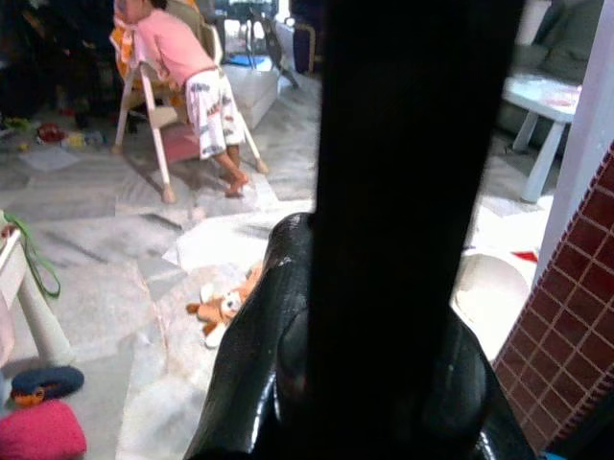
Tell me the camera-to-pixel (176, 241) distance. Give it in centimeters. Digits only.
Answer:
143.1
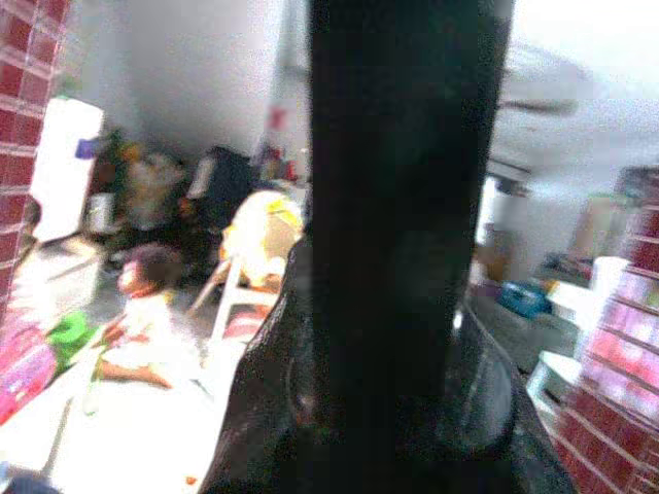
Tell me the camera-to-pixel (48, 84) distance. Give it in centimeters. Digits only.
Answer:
49.8
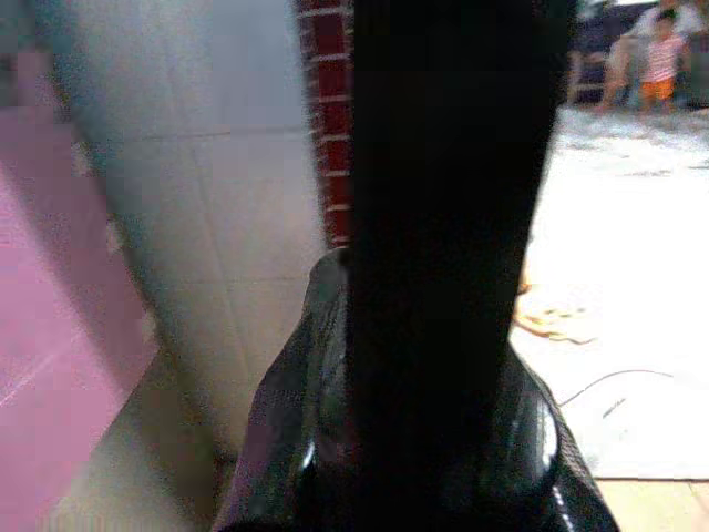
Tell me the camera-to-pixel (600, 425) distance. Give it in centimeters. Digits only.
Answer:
99.3
